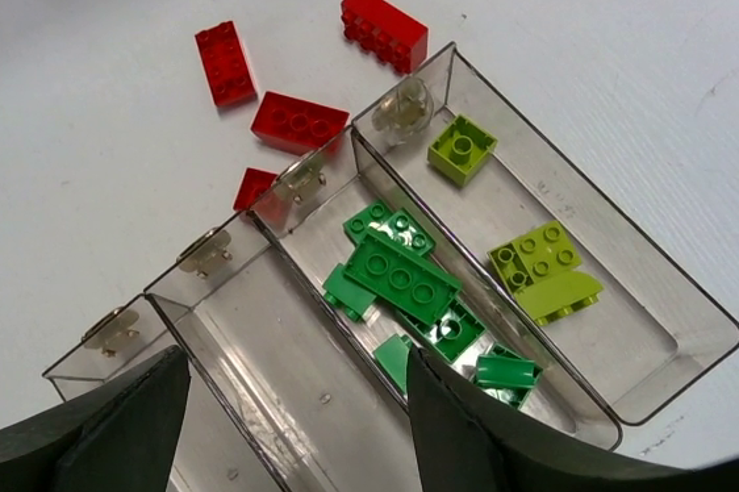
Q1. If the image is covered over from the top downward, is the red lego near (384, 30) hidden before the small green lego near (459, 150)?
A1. Yes

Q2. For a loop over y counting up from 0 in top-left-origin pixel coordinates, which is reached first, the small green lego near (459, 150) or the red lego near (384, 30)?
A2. The red lego

